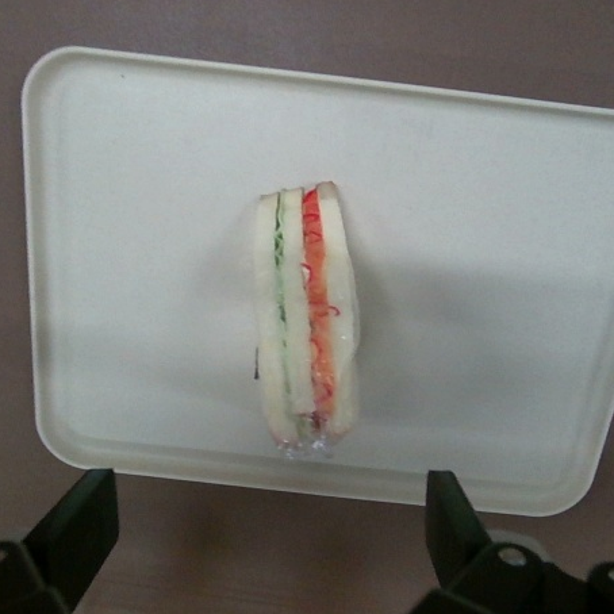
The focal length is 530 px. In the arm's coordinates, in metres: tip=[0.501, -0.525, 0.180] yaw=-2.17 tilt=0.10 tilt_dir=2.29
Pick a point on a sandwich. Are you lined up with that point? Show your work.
Sandwich: at (307, 319)
Where the gripper would land: (294, 359)
Offset right in the picture ≈ 0.007 m
Offset up in the picture ≈ 0.018 m
Picture right, in the arm's axes = (cos(yaw), sin(yaw)) = (cos(-2.17), sin(-2.17)) = (-0.564, -0.826)
Picture up, in the arm's axes = (-sin(yaw), cos(yaw)) = (0.826, -0.564)
Move = offset right * picture right + offset up * picture up = 0.007 * (-0.564, -0.826) + 0.018 * (0.826, -0.564) = (0.011, -0.016) m
Target = tip + move = (0.501, -0.525) + (0.011, -0.016) = (0.512, -0.541) m
Length of the move = sqrt(0.011^2 + (-0.016)^2) = 0.019 m
Lined up (within 0.02 m)? 0.019 < 0.02, so yes
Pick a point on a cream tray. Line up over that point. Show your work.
Cream tray: at (514, 248)
Where the gripper would land: (294, 359)
Offset right in the picture ≈ 0.132 m
Offset up in the picture ≈ 0.044 m
Picture right, in the arm's axes = (cos(yaw), sin(yaw)) = (cos(-2.17), sin(-2.17)) = (-0.564, -0.826)
Picture up, in the arm's axes = (-sin(yaw), cos(yaw)) = (0.826, -0.564)
Move = offset right * picture right + offset up * picture up = 0.132 * (-0.564, -0.826) + 0.044 * (0.826, -0.564) = (-0.038, -0.134) m
Target = tip + move = (0.501, -0.525) + (-0.038, -0.134) = (0.463, -0.659) m
Length of the move = sqrt((-0.038)^2 + (-0.134)^2) = 0.139 m
Lined up before the move (within 0.02 m)? 0.139 >= 0.02, so no
